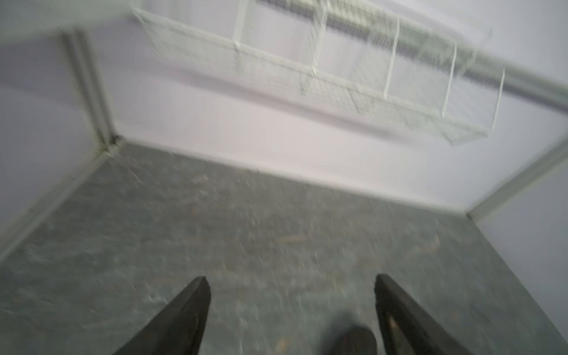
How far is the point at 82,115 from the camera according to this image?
441 millimetres

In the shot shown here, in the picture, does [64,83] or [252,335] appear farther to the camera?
[64,83]

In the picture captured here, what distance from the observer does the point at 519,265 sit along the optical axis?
23.79 inches

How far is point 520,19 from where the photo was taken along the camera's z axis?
15.03 inches

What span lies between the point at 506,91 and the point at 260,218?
64.0 centimetres

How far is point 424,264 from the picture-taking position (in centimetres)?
48.6

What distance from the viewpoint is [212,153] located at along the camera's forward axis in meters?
0.548

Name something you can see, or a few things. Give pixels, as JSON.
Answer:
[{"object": "long wire basket", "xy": [353, 77]}]

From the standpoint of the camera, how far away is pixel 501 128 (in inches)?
20.92

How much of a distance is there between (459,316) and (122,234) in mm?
680

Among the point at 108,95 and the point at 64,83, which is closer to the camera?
the point at 64,83

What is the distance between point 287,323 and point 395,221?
401 mm

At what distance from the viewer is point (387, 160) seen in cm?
58.0

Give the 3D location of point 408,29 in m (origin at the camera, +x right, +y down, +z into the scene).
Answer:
(0.228, -0.253, 0.370)

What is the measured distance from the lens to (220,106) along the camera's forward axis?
1.559 ft

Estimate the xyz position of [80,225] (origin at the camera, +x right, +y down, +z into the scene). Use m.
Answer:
(-0.358, 0.082, 0.347)

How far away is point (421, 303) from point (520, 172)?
22.42 inches

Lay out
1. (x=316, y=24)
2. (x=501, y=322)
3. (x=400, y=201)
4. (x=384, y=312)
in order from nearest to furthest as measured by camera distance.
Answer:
1. (x=384, y=312)
2. (x=316, y=24)
3. (x=501, y=322)
4. (x=400, y=201)
